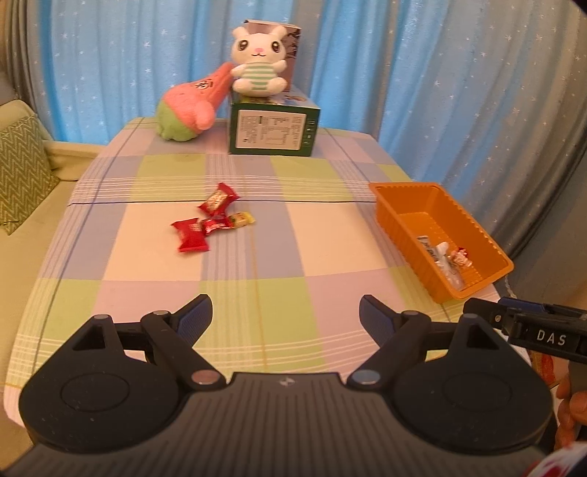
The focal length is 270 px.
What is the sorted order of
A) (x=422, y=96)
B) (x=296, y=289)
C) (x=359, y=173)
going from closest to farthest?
(x=296, y=289) < (x=359, y=173) < (x=422, y=96)

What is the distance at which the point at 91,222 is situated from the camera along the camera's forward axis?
0.390m

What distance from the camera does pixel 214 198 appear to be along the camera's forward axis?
17.41 inches

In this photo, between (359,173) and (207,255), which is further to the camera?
(359,173)

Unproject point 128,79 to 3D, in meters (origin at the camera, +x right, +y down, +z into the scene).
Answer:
(-0.620, -0.603, 0.831)

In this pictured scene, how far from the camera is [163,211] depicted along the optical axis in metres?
0.440

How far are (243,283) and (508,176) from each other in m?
1.190

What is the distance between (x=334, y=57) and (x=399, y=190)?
0.579 meters

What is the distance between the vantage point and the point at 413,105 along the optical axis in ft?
2.824

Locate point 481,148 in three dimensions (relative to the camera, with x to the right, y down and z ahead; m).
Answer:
(0.817, -0.347, 0.893)

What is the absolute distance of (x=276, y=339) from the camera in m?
0.314

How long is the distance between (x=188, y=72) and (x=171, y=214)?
67.3cm

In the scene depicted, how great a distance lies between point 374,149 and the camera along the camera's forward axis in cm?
78.9

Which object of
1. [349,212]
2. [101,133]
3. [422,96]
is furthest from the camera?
[101,133]

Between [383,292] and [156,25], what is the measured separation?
103.8 cm

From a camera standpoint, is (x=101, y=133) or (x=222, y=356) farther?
(x=101, y=133)

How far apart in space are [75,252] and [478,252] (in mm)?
730

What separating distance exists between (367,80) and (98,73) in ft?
3.527

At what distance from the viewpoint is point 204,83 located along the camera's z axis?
613mm

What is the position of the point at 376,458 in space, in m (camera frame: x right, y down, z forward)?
(0.017, 0.041, 0.035)

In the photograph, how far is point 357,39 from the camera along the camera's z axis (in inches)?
28.89

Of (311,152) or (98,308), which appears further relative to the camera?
(311,152)

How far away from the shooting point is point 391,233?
1.550 feet
